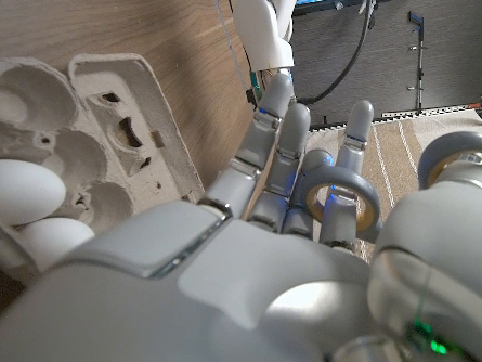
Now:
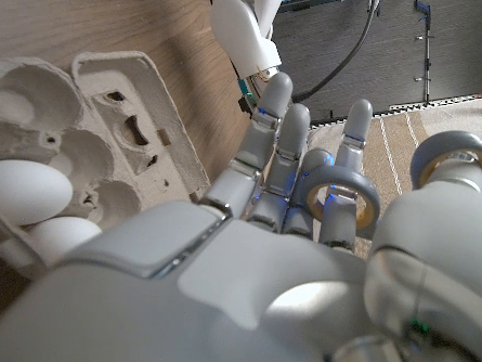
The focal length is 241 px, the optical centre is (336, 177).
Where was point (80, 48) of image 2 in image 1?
[76, 49]
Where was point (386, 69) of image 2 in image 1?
[379, 77]
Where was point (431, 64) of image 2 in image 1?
[424, 74]
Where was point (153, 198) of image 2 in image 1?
[144, 201]
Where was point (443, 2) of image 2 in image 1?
[436, 15]
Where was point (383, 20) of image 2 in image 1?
[377, 29]
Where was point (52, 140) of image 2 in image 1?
[47, 140]
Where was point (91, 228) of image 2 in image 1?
[83, 229]
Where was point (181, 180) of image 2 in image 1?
[173, 182]
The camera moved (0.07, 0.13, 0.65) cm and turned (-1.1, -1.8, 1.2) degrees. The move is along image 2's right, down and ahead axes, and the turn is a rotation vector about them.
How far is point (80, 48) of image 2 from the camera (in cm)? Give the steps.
Match in image 1: (76, 49)
Lens distortion: small, but non-square pixels can throw off triangulation
Depth by eye ≈ 25.1 cm
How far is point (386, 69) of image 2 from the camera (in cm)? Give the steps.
Match in image 1: (379, 77)
Lens distortion: small, but non-square pixels can throw off triangulation
Depth by eye ≈ 203.2 cm
